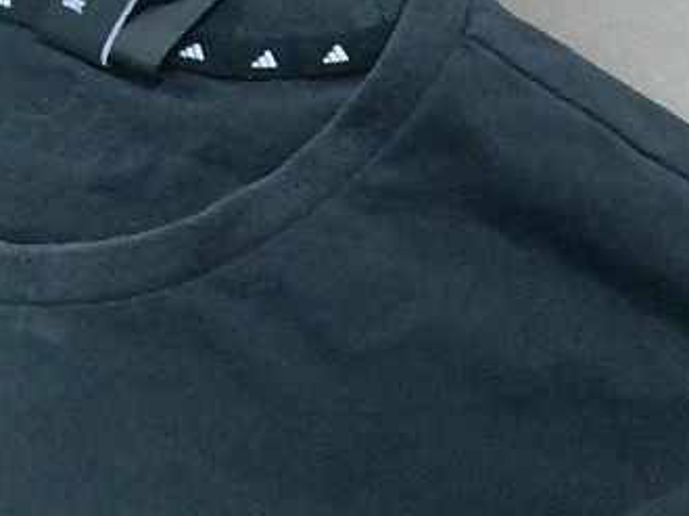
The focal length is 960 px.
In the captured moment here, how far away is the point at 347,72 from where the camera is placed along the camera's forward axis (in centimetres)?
25.8

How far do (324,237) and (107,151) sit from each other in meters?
0.064

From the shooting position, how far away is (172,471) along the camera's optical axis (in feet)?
0.747

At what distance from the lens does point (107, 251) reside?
24.1 centimetres

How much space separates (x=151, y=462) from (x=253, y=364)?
0.111 feet

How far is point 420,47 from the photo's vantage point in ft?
0.802

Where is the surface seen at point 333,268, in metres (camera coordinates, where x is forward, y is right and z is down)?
(0.240, -0.003, 0.003)

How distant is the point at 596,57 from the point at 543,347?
0.080 metres

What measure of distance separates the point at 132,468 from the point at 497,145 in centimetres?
11.9

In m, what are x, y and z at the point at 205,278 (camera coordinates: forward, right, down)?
(0.240, -0.035, 0.005)

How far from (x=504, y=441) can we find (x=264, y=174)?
8.9cm

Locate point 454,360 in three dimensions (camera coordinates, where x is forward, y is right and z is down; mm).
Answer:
(233, 26, 24)

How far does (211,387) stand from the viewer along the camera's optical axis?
0.233 meters

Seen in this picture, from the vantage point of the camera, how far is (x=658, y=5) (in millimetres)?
262

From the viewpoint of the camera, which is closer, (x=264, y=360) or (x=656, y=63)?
(x=264, y=360)

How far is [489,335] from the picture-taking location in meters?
0.235

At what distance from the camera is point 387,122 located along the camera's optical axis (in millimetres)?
245

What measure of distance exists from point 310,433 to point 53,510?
6.5cm

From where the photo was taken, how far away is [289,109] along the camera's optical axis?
254mm

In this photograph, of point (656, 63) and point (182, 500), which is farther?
point (656, 63)

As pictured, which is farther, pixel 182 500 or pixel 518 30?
pixel 518 30
